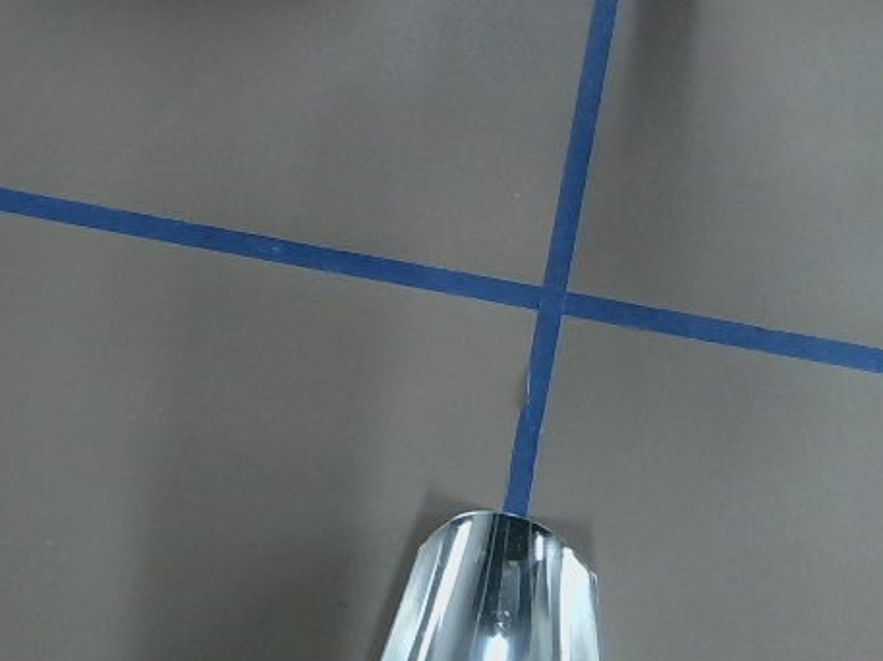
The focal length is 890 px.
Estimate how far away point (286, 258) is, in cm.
38.0
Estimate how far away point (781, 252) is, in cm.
37.7
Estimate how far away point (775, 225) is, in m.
0.38
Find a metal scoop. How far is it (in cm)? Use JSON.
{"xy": [495, 636], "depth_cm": 34.3}
